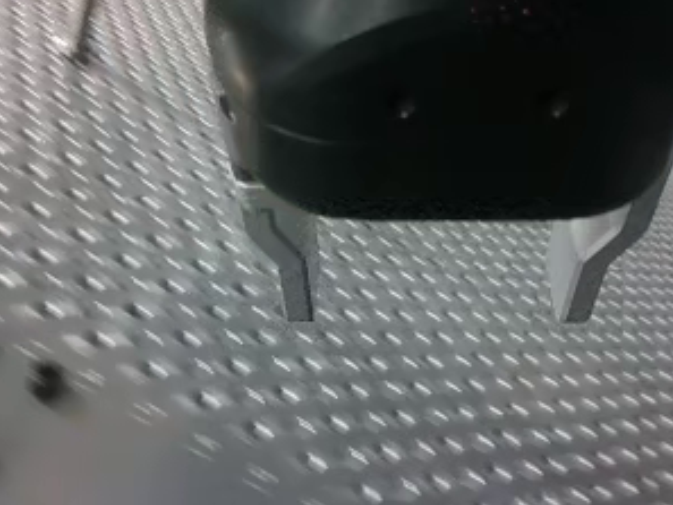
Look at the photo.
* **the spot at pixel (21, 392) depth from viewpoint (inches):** 7.9
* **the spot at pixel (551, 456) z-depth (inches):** 10.2
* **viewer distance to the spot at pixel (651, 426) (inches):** 11.9
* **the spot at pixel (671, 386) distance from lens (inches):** 13.2
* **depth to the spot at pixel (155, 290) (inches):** 10.1
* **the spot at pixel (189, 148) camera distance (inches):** 13.9
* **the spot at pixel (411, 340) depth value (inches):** 11.3
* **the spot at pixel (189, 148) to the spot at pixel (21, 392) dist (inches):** 7.0
